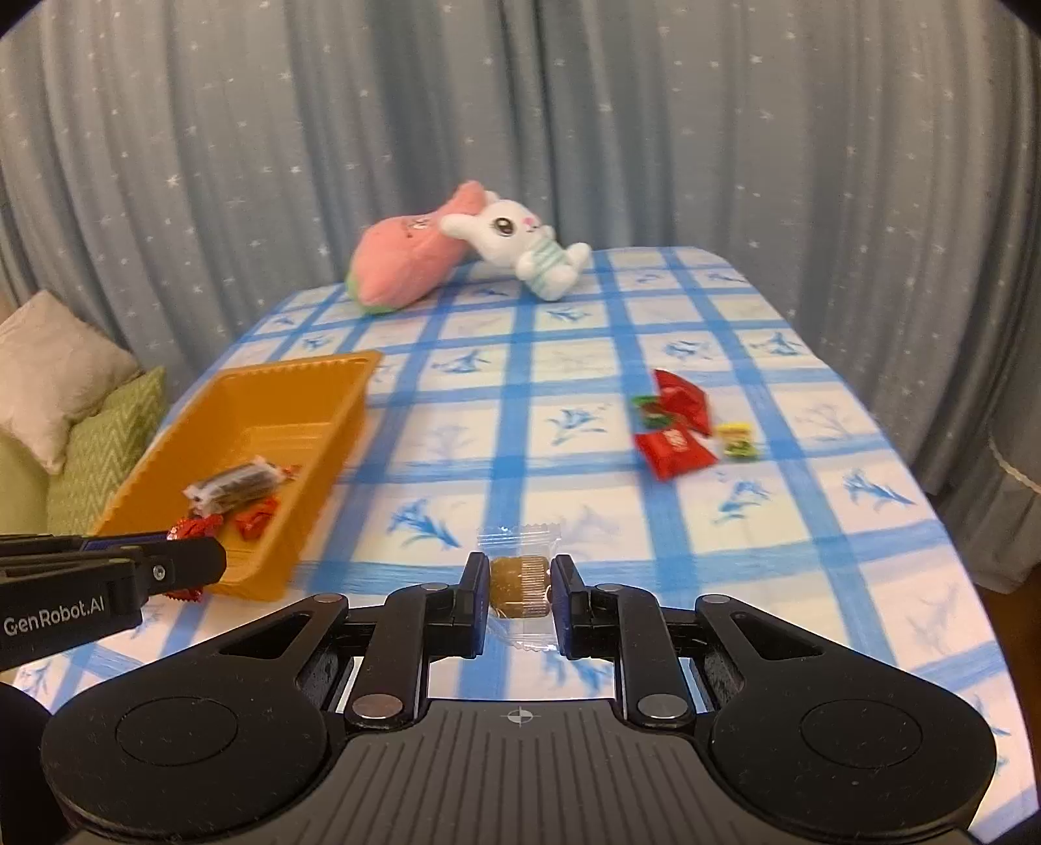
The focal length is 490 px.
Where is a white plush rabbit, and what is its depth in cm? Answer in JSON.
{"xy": [507, 233], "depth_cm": 56.6}
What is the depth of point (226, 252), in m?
0.841
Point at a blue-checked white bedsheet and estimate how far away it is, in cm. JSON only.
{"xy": [496, 420], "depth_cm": 43.7}
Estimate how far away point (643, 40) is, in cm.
59.2
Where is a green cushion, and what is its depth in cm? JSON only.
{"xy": [110, 441], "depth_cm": 73.1}
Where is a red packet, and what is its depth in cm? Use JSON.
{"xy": [674, 453], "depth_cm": 34.3}
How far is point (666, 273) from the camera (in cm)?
67.7
